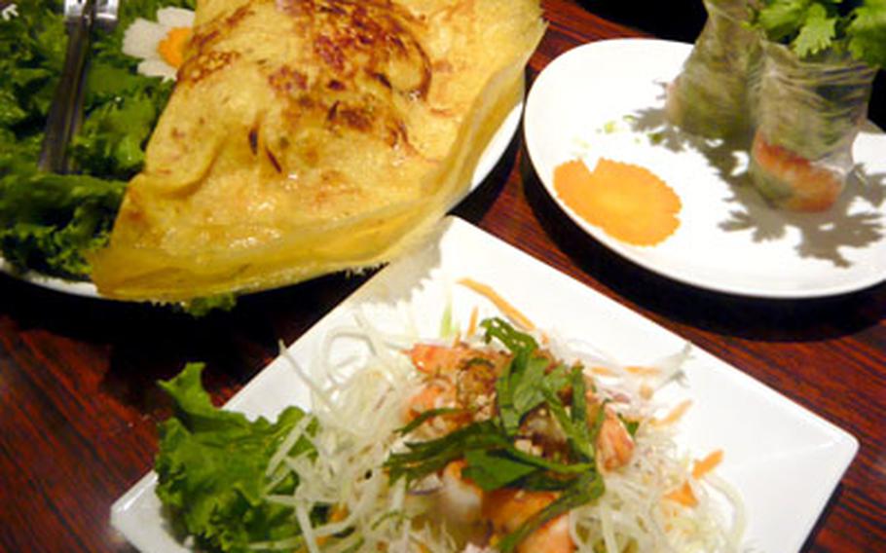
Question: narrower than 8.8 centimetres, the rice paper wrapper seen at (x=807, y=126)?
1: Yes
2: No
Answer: 1

